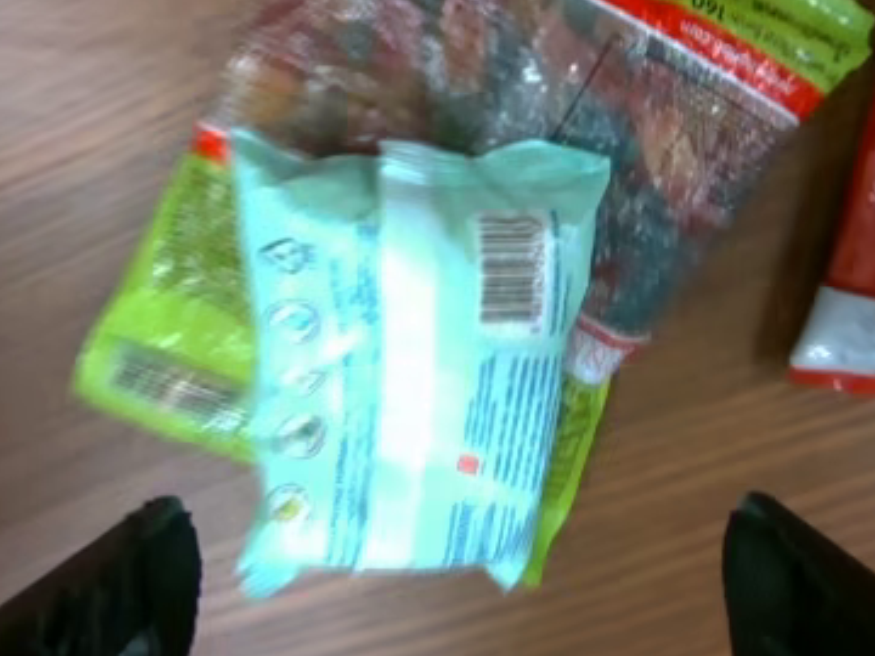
Question: How long is a straight line from the fingertips to the pale green packet located at (164, 368)?
[a] 7 centimetres
[b] 3 centimetres
[c] 29 centimetres
[d] 14 centimetres
Answer: [d] 14 centimetres

